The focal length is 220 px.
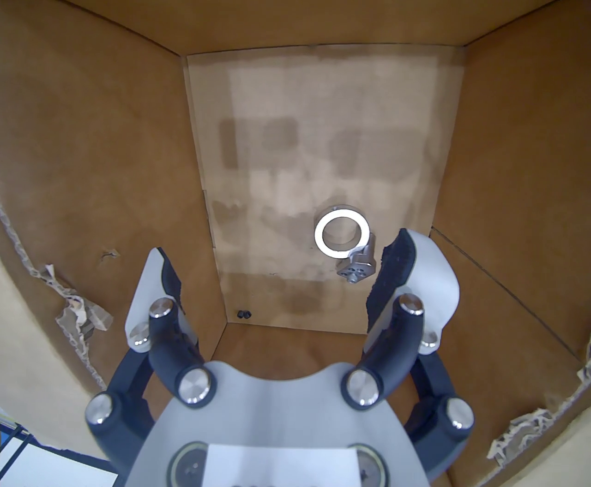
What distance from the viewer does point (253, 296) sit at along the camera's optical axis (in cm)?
26.5

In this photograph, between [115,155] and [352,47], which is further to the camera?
[352,47]

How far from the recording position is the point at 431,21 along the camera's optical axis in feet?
0.372

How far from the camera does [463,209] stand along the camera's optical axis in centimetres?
15.6

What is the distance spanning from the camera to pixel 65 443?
14.9cm

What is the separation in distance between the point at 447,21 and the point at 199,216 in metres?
0.230

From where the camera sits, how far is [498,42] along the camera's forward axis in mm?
112

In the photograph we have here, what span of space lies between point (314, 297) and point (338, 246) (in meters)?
0.073

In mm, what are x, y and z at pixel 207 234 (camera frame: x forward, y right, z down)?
(229, -82, 1)

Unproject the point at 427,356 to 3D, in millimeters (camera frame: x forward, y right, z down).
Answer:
(75, 51, 44)

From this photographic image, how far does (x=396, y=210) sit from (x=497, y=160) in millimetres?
85

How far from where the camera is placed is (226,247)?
0.793 feet

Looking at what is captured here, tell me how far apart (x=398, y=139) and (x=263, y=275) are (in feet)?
0.615

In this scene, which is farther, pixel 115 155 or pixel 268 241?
pixel 268 241

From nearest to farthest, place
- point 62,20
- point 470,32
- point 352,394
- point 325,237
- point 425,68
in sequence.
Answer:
point 352,394 < point 62,20 < point 470,32 < point 425,68 < point 325,237

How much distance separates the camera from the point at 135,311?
0.088m

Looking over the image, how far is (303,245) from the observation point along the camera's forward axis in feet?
0.748
